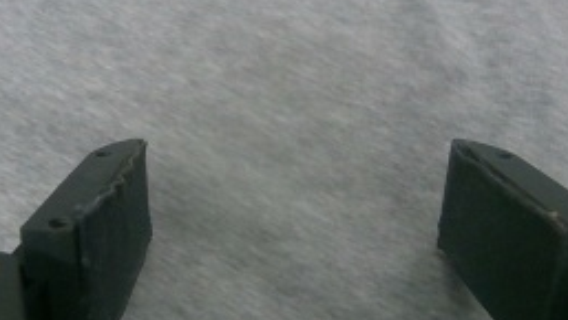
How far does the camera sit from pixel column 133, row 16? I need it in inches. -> 6
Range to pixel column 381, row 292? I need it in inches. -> 4
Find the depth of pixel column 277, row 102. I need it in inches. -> 5
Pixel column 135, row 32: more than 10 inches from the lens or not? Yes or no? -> no
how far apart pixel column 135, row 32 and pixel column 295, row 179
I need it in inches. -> 3
